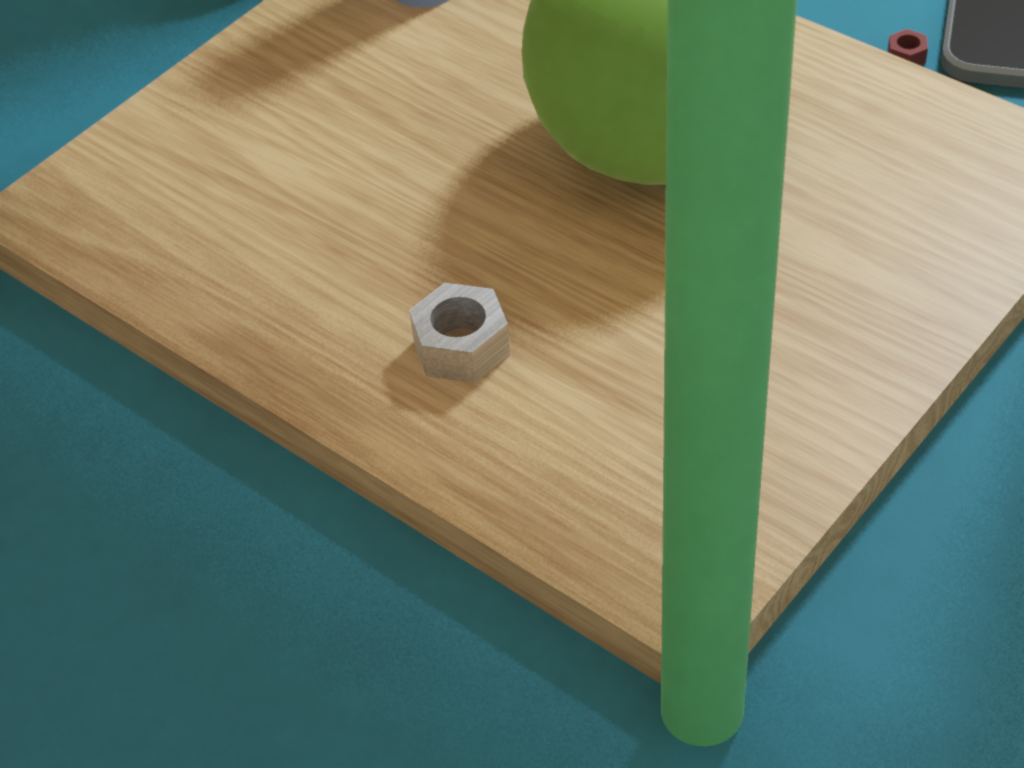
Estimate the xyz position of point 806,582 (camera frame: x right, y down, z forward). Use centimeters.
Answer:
(8.0, 5.4, 48.6)

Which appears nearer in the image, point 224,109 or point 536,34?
point 536,34

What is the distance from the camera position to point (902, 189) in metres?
0.56

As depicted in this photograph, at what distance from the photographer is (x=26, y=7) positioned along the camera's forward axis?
0.68 m

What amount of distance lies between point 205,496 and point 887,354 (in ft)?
0.66

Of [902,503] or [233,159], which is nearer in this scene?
[902,503]

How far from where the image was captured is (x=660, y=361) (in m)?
0.52

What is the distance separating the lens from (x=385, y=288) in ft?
1.80

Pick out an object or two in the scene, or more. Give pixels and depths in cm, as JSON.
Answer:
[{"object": "nut", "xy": [909, 46], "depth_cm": 63.2}]

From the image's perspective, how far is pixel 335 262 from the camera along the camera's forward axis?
1.830 ft

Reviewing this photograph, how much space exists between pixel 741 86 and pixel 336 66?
34.7 cm

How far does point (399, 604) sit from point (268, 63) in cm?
22.6

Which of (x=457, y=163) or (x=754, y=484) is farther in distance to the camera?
(x=457, y=163)

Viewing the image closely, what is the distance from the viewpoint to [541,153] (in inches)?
23.08

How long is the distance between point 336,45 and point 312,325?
13.5 centimetres

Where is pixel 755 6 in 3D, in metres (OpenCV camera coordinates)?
(0.039, -0.060, 0.284)

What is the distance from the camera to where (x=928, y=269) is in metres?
0.54

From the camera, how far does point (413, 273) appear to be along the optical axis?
1.813 ft
